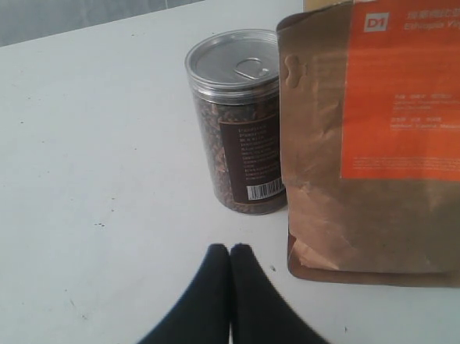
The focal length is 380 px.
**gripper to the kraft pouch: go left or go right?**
right

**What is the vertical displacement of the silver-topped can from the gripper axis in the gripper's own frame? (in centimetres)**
You need 1.9 centimetres up.

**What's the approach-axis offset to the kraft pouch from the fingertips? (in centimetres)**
Something like 8.3 centimetres.

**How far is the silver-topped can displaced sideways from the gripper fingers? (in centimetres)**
Something like 0.7 centimetres right.

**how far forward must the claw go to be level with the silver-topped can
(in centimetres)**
Something like 13.4 centimetres.

